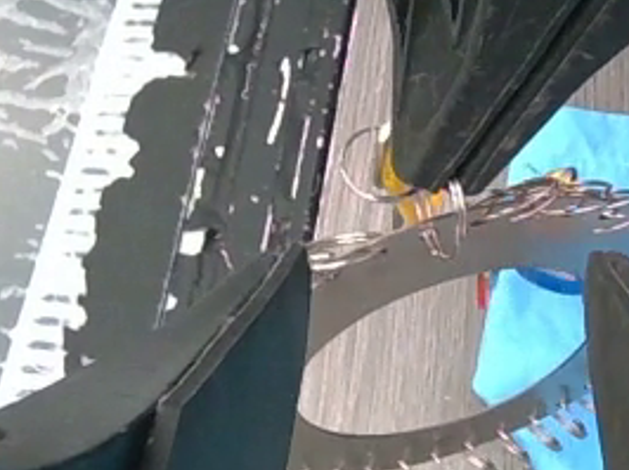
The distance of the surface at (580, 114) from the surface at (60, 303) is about two hundred sixty-two millimetres.
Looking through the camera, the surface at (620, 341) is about one hundred thirteen millimetres away.
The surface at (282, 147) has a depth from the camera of four hundred sixty-eight millimetres.
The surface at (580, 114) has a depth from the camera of four hundred thirty-seven millimetres.
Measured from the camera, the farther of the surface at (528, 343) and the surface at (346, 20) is the surface at (346, 20).
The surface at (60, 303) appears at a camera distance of four hundred fifty-eight millimetres.
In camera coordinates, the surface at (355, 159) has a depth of four hundred fifty-eight millimetres.
